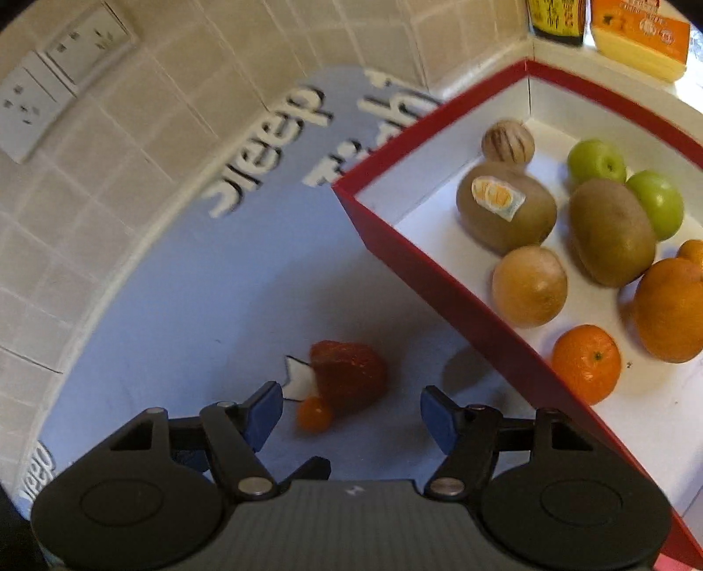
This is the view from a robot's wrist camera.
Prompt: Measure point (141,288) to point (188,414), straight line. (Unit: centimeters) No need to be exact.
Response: ~17 centimetres

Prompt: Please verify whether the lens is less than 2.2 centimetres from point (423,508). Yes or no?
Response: No

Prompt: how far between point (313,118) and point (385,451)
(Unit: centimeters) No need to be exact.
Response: ~31 centimetres

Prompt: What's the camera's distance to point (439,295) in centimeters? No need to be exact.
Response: ~17 centimetres

